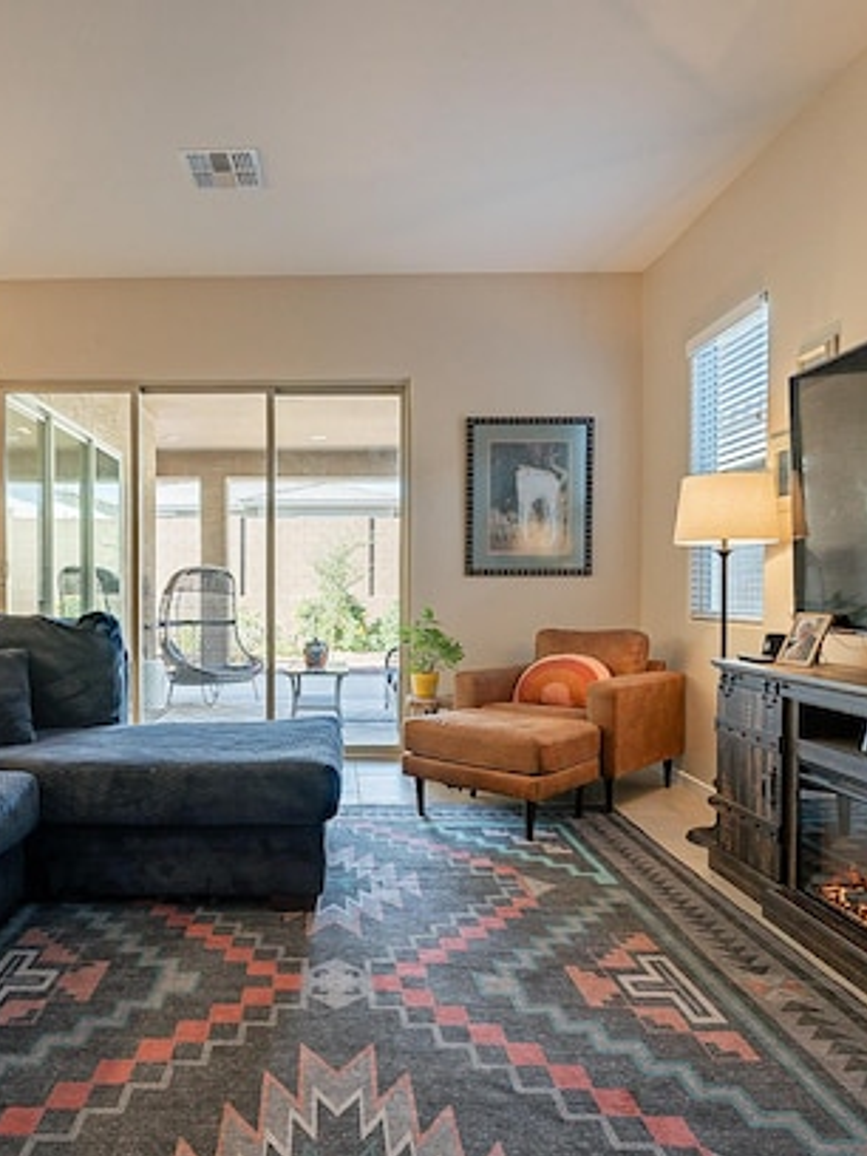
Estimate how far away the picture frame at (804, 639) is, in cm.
269.3
